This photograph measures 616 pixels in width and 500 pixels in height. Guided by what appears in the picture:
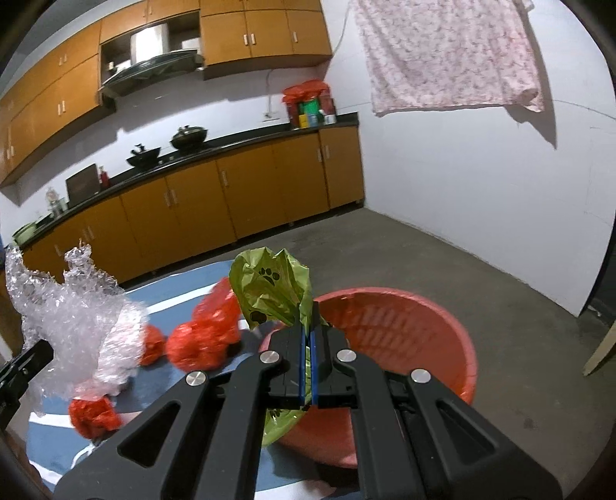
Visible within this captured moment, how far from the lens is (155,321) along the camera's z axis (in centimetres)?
36.9

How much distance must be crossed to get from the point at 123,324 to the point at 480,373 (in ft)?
3.141

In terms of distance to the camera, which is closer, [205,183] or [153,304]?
[153,304]

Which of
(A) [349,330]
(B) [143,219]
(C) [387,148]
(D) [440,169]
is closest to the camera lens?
(A) [349,330]

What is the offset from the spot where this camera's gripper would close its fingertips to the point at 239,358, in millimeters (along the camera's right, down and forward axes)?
(-88, 102, 143)

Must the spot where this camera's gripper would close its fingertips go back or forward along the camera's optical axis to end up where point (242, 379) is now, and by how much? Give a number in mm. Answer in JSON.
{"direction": "back", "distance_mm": 65}

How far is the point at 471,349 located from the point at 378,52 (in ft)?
5.766

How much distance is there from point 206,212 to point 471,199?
168.2cm

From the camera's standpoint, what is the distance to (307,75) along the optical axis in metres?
1.895

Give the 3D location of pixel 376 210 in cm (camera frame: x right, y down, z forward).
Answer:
(58.6, -33.7, 195.4)

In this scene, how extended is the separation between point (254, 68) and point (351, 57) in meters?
0.859

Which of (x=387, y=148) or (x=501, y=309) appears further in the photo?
(x=387, y=148)

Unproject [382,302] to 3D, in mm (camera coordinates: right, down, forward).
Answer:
(121, 84, 363)

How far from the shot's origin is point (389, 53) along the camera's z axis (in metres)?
1.082

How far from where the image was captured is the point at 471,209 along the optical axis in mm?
1082

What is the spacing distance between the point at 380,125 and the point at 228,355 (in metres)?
1.734

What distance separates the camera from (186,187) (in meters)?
1.422

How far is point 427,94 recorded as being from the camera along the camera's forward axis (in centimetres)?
102.6

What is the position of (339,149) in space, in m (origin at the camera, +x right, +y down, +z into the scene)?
(0.252, -0.795, 1.758)

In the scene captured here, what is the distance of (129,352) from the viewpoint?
20.4 cm

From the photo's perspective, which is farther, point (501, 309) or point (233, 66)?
point (233, 66)

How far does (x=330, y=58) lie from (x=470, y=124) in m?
1.465

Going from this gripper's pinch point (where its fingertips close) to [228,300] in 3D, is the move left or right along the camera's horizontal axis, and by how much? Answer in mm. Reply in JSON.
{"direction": "left", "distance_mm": 96}

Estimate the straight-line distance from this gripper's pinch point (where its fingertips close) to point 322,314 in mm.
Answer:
250

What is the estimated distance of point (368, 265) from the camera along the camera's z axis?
4.260ft

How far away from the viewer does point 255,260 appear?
0.385ft

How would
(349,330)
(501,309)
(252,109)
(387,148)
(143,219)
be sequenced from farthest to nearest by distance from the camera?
1. (252,109)
2. (387,148)
3. (143,219)
4. (501,309)
5. (349,330)
